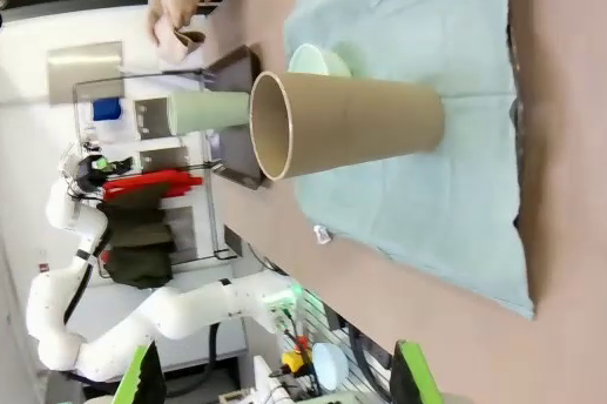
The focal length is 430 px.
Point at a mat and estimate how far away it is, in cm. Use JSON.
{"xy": [442, 210], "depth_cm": 37.5}
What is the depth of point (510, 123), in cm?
26.7
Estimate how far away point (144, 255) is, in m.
4.306
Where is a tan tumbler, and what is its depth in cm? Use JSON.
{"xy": [348, 121], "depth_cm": 30.9}
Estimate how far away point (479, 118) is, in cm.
31.4
